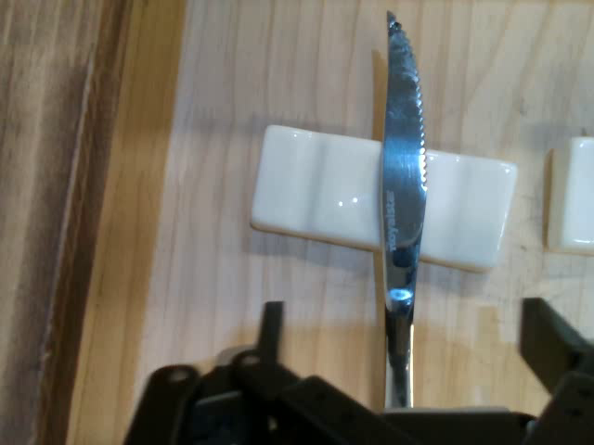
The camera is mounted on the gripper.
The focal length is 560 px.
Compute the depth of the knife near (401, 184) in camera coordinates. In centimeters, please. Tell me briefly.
The depth is 23.0 centimetres.
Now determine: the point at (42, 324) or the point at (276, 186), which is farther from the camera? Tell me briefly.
That's the point at (276, 186).
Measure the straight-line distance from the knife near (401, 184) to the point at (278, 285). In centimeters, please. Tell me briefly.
Looks like 7.1 centimetres.
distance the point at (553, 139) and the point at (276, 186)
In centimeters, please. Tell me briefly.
About 12.0 centimetres, straight-line.
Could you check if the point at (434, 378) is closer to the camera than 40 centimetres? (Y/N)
Y.
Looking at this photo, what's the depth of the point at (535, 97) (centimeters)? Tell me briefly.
It's roughly 24.6 centimetres from the lens.
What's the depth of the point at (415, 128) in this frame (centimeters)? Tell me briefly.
About 23.8 centimetres from the camera.
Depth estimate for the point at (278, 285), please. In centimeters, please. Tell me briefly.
Somewhere near 25.3 centimetres.
